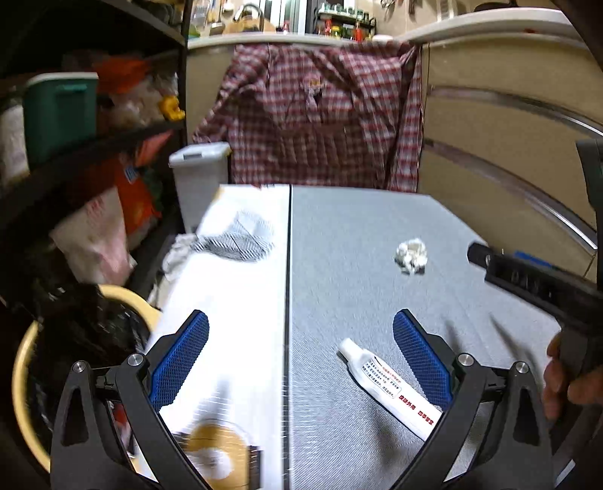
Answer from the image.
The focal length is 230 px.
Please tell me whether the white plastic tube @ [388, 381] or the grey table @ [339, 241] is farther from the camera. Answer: the grey table
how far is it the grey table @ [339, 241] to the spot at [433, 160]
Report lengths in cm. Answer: 47.0 cm
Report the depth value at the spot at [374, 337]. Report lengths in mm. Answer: 189 mm
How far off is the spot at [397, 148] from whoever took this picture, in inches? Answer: 26.7 in
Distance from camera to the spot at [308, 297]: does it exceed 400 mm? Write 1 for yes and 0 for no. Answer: 0
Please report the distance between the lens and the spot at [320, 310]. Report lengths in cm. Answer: 21.6 cm
